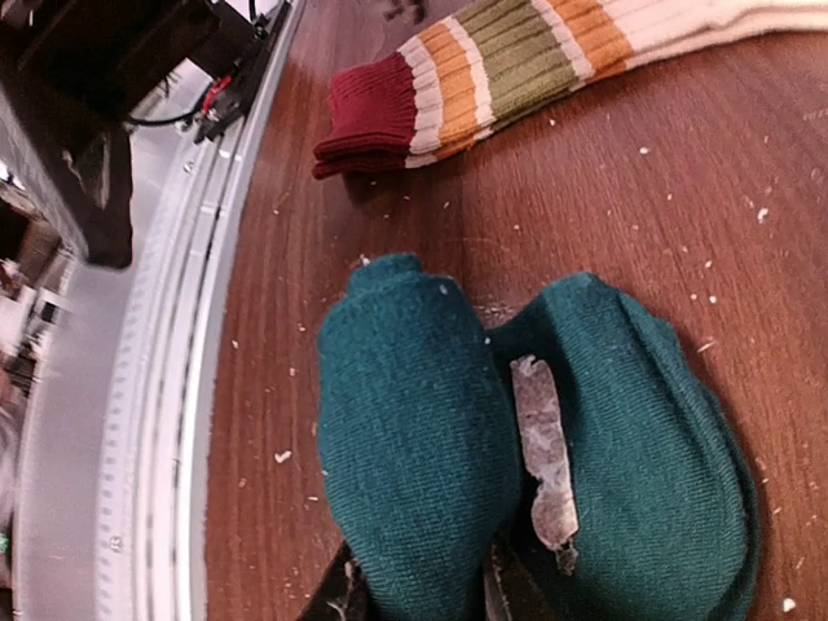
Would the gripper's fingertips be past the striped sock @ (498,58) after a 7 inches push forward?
yep
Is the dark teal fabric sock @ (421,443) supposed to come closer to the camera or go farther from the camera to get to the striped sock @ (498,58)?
farther
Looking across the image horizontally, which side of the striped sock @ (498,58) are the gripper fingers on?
left
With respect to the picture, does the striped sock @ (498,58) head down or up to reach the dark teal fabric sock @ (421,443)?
down
